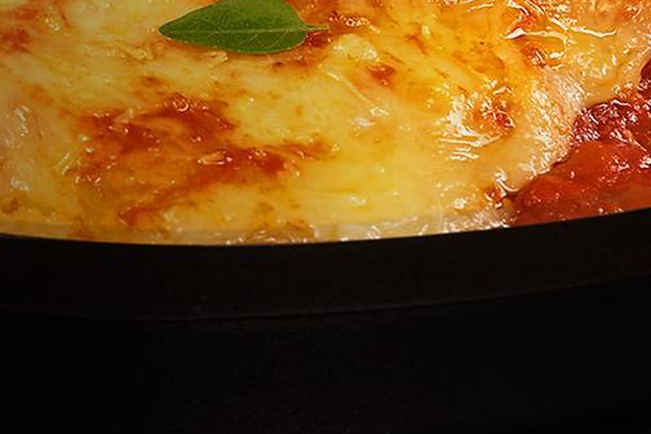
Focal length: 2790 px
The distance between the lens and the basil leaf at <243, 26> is 43 centimeters.
